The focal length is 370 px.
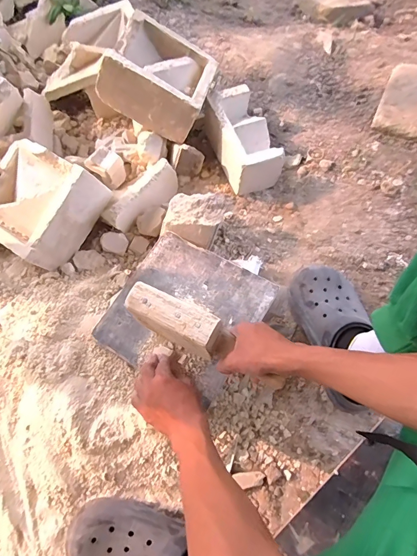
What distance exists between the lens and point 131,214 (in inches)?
28.94

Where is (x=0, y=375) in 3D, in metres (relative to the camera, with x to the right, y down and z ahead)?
(-0.349, 0.165, 0.607)

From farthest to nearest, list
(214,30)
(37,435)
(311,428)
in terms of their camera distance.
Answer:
(214,30)
(311,428)
(37,435)

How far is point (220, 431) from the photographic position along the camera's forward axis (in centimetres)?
60.3

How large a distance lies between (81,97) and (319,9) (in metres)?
0.804

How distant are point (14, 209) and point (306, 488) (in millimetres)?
736

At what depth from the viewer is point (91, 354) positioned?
625 mm

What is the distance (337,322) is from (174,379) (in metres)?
0.285

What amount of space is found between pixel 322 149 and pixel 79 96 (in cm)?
58.9

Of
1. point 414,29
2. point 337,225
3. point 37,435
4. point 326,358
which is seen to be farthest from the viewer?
point 414,29

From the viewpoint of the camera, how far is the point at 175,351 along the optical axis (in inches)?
23.66

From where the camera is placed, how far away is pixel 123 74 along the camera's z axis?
0.712 meters

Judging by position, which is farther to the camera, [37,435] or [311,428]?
[311,428]

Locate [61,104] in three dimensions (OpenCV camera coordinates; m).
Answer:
(-0.352, -0.411, 0.907)

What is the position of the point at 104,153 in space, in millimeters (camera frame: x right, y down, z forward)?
(-215, -254, 780)

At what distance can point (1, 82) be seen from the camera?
705 millimetres

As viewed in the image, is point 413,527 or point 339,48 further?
point 339,48

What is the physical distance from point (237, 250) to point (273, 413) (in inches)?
12.96

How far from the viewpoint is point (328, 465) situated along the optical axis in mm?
600

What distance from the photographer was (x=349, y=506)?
0.468 m

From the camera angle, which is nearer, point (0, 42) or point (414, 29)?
point (0, 42)

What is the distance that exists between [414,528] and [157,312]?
37.6 centimetres

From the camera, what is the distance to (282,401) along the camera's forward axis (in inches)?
25.28
